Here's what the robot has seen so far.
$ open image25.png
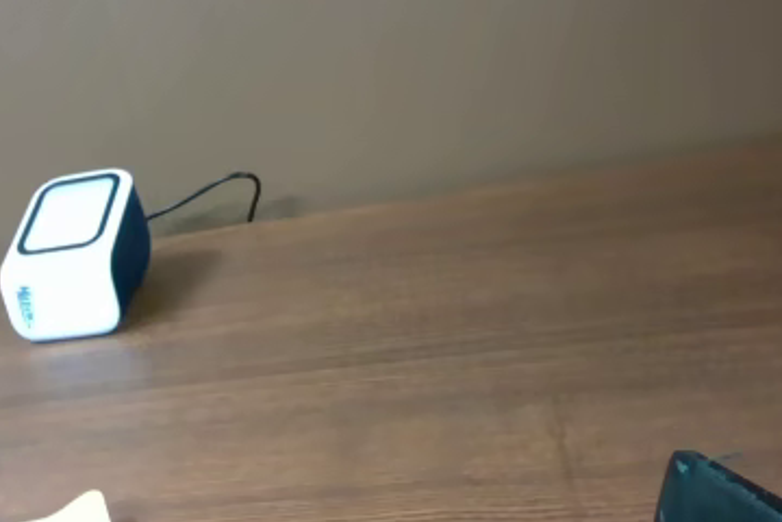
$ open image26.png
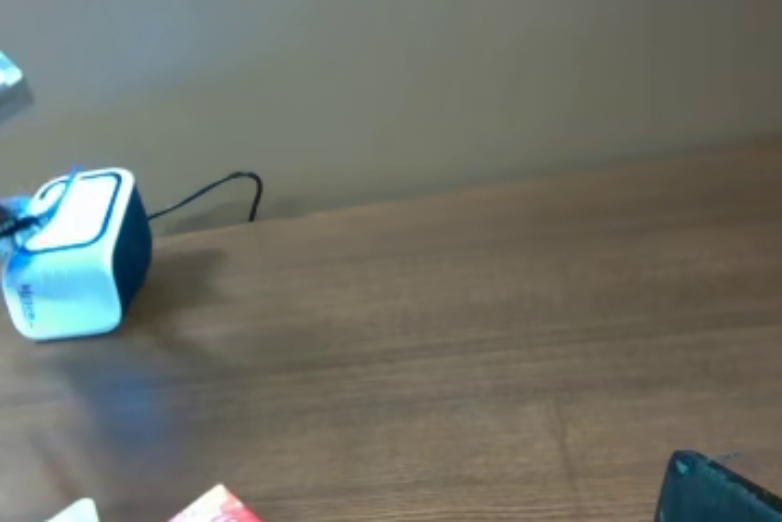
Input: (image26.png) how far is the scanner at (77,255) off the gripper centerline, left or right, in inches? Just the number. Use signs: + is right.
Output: -7.0
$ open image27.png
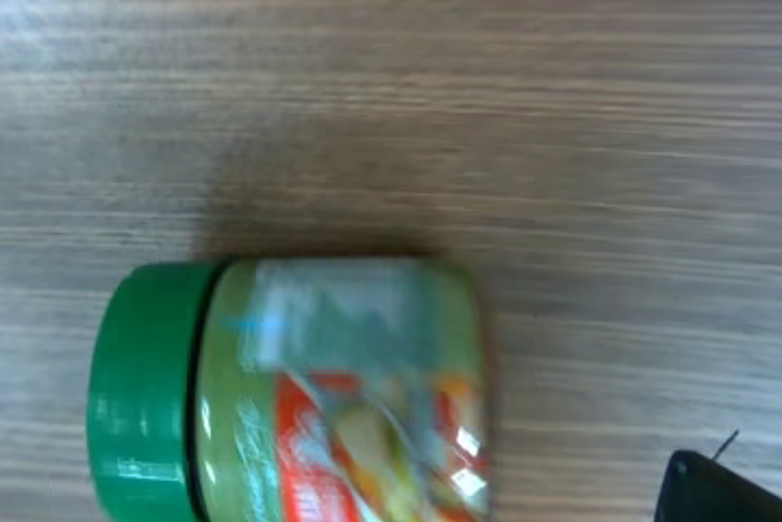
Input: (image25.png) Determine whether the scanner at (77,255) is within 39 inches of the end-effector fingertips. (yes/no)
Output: yes
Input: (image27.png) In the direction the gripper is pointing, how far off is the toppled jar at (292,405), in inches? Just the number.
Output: 1.8
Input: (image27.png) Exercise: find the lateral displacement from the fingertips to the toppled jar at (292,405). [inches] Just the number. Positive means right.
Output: -0.2
